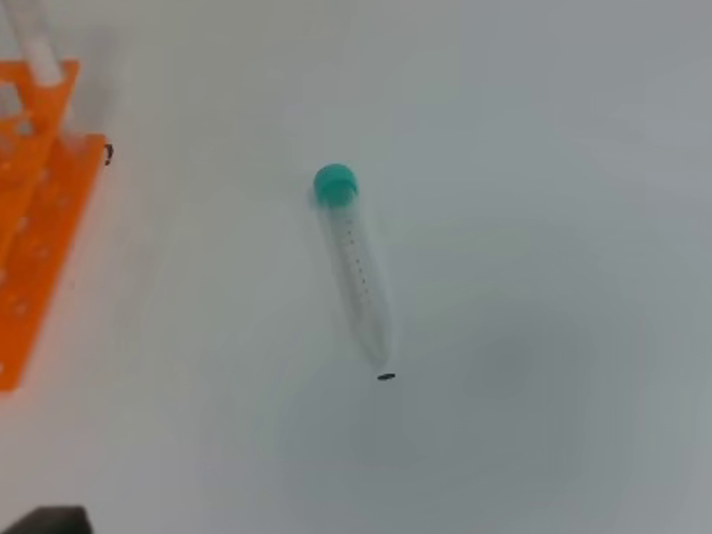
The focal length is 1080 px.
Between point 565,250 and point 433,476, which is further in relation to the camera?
point 565,250

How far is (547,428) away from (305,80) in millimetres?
269

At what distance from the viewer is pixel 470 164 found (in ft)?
1.857

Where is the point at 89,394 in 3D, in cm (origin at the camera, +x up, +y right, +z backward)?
(-5.5, -11.5, -47.9)

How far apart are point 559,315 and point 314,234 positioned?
0.129 m

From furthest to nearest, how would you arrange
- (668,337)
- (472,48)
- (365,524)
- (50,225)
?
1. (472,48)
2. (50,225)
3. (668,337)
4. (365,524)

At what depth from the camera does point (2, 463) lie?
18.03 inches

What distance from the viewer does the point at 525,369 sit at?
471 millimetres

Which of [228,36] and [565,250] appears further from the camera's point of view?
[228,36]

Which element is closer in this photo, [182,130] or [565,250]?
[565,250]

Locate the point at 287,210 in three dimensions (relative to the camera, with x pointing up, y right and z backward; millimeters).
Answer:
(28, -34, -551)

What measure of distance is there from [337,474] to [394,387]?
4.9cm

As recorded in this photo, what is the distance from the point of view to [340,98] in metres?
0.610

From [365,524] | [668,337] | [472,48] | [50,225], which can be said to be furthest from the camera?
[472,48]

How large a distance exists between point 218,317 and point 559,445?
0.551 ft

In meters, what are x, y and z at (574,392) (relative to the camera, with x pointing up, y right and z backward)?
(-0.054, 0.094, -0.460)

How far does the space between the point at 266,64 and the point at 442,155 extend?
0.428ft

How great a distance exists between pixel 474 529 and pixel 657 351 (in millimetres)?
121

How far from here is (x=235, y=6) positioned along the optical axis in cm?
67.9

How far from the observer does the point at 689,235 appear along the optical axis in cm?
51.9

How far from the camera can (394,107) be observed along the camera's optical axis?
60.2 centimetres

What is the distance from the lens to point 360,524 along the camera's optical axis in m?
0.424

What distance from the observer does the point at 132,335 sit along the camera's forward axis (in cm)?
50.1
